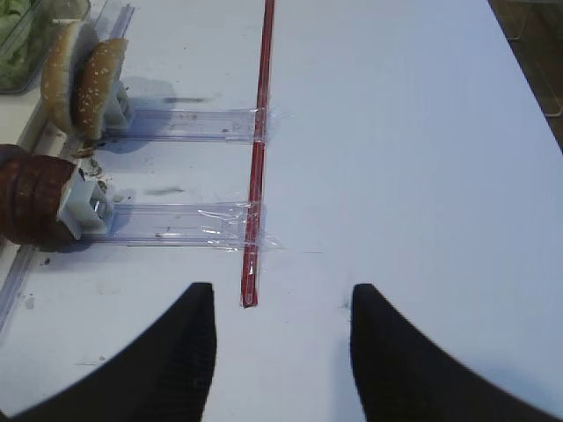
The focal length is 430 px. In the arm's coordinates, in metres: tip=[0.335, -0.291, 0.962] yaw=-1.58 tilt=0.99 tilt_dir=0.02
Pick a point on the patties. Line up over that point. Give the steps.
Patties: pixel (32, 205)
Where the gripper would land: (292, 414)
Offset right in the image ≈ -0.168 m
Offset up in the image ≈ 0.115 m
Image right, in the arm's axes = (cos(yaw), sin(yaw)) = (cos(-1.58), sin(-1.58)) = (-0.009, -1.000)
Image up, in the arm's axes = (-sin(yaw), cos(yaw)) = (1.000, -0.009)
Move = offset right × image right + offset up × image up = -0.168 × (-0.009, -1.000) + 0.115 × (1.000, -0.009) = (0.117, 0.167) m
Goal = tip + move = (0.335, -0.291) + (0.117, 0.167) = (0.452, -0.124) m
Distance to move = √(0.117² + 0.167²) = 0.204 m
Already lined up (within 0.02 m)? 0.204 ≥ 0.02, so no
